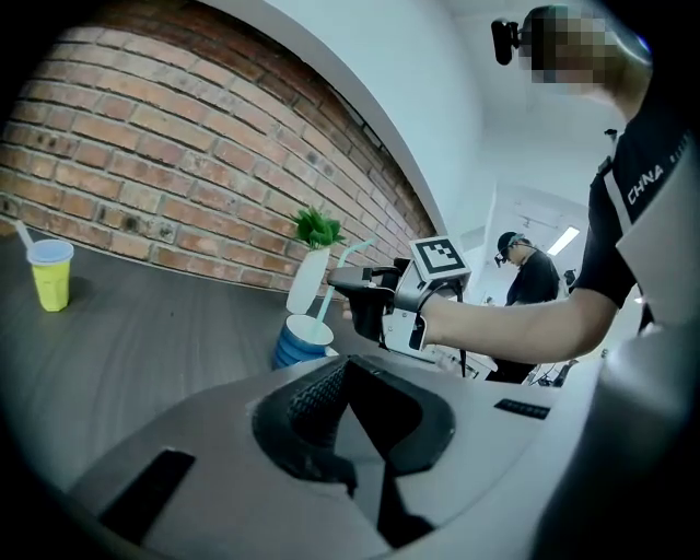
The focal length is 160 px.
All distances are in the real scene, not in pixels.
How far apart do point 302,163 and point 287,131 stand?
10.4 cm

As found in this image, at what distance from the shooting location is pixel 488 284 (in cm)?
392.4

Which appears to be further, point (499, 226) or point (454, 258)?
point (499, 226)

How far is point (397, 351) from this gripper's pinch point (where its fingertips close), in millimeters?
79

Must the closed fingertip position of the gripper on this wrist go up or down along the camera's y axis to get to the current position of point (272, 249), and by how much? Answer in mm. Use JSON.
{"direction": "up", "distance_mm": 136}

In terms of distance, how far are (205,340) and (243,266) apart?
0.280 m

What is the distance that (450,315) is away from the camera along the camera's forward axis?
17.9 centimetres

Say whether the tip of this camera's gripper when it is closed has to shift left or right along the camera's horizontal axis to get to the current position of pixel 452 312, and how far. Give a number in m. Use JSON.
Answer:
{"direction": "right", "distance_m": 0.117}

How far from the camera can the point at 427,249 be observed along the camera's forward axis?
198 millimetres

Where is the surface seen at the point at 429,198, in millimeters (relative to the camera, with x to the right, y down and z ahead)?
(428, -416, 783)

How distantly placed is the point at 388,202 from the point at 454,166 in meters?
0.583

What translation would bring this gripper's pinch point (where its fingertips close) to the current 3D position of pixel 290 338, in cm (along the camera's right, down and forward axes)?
(-8.4, 2.8, 9.1)

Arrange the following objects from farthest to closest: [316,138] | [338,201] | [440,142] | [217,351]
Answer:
[440,142]
[338,201]
[316,138]
[217,351]

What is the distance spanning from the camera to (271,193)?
1.362 feet

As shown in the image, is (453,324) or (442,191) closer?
(453,324)

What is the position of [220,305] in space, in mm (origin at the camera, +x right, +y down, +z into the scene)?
(-283, 65, 308)

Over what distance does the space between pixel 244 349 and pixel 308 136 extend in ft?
1.897

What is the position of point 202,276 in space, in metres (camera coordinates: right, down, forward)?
(-0.399, 0.000, 0.365)

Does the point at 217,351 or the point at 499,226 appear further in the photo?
the point at 499,226

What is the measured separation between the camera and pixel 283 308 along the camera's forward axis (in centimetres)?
44.8

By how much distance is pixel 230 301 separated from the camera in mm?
342

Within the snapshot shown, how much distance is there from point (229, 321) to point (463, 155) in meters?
1.540

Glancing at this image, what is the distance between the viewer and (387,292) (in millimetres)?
206

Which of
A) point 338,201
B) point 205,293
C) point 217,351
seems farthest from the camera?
point 338,201

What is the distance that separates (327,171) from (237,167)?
11.04 inches

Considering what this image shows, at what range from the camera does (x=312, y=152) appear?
0.436 m

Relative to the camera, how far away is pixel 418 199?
3.007ft
